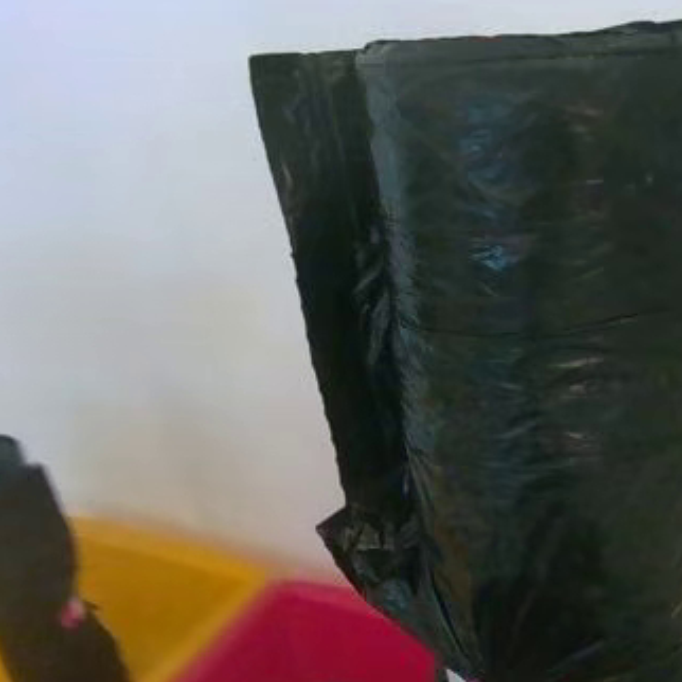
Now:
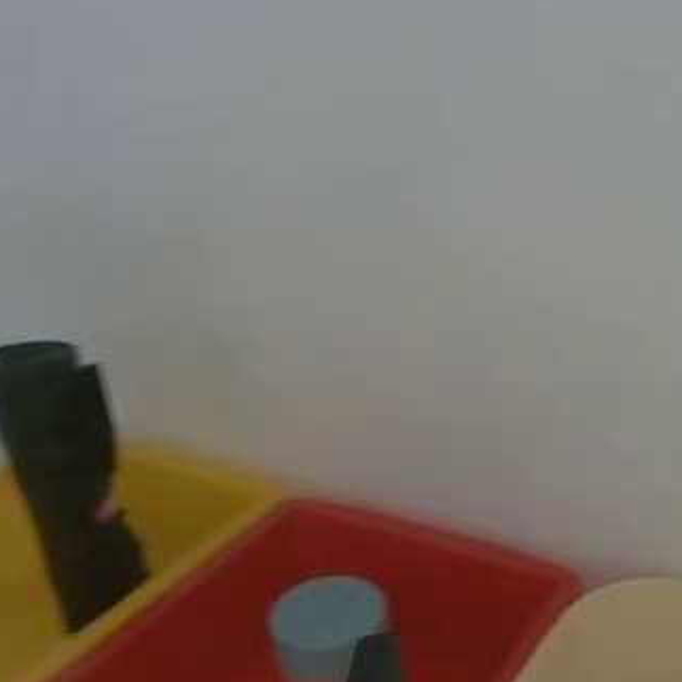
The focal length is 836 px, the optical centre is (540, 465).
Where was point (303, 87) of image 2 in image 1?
hidden
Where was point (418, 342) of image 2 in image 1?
hidden
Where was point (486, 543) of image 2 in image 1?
hidden
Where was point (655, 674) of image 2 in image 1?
out of view
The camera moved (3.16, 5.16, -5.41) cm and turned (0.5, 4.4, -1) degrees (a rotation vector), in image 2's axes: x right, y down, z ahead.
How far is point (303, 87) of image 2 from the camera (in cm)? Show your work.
Match in image 1: hidden, so can't triangulate
Depth ≈ 38.8 cm
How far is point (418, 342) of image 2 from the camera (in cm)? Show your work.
Match in image 1: hidden, so can't triangulate
Depth ≈ 43.2 cm
